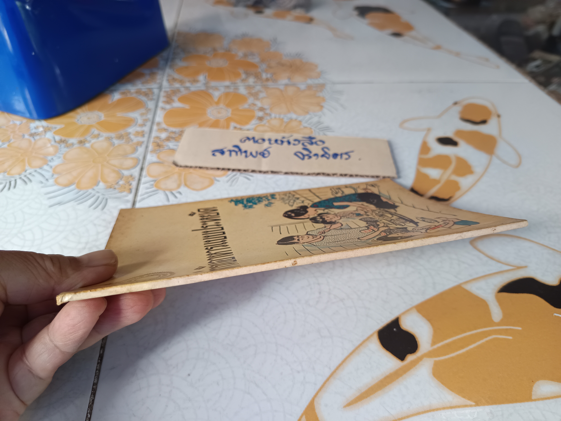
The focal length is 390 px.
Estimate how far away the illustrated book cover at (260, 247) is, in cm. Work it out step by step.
Edge pixels: (58, 294), (526, 220)
Real size: about 25.7 cm
Apparent size = sqrt((526 - 58)^2 + (294 - 220)^2) = 474 px
Depth = focal length * real size / apparent size = 390 * 25.7 / 474 = 21.1 cm
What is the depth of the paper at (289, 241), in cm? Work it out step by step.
Edge pixels: (58, 294), (526, 220)
Real size: about 25.7 cm
Apparent size = sqrt((526 - 58)^2 + (294 - 220)^2) = 474 px
Depth = focal length * real size / apparent size = 390 * 25.7 / 474 = 21.1 cm
